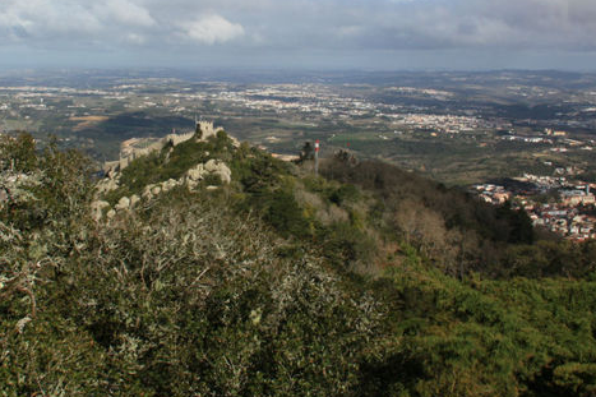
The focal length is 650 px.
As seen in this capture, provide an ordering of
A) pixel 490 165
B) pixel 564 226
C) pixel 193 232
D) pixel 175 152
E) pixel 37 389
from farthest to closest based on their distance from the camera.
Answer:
1. pixel 490 165
2. pixel 564 226
3. pixel 175 152
4. pixel 193 232
5. pixel 37 389

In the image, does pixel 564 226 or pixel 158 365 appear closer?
pixel 158 365

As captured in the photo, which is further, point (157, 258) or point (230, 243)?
point (230, 243)

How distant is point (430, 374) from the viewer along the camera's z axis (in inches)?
413

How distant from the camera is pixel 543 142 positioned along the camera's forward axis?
79.5m

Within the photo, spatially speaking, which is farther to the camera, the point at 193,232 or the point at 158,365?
the point at 193,232

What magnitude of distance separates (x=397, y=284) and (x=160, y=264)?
792cm

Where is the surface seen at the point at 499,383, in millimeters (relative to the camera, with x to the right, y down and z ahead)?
(2946, 2728, 10461)

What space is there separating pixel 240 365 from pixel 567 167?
204 ft

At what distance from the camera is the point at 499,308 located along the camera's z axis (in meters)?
13.9

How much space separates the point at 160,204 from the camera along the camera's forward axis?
18.1 metres

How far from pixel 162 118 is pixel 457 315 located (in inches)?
2421

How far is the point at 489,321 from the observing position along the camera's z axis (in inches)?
524

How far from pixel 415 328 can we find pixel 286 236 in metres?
10.7

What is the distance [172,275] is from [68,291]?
195cm

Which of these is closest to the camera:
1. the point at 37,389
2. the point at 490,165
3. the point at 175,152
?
the point at 37,389

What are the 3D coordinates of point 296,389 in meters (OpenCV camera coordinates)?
(-0.06, 2.74, 9.72)

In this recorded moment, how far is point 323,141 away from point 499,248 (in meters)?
43.2

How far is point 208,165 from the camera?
31144mm

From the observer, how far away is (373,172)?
47726 mm

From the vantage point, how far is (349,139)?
8024cm

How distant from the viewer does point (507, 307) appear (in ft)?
48.3

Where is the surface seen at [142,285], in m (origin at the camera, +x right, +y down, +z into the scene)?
(-2.53, 1.40, 10.43)
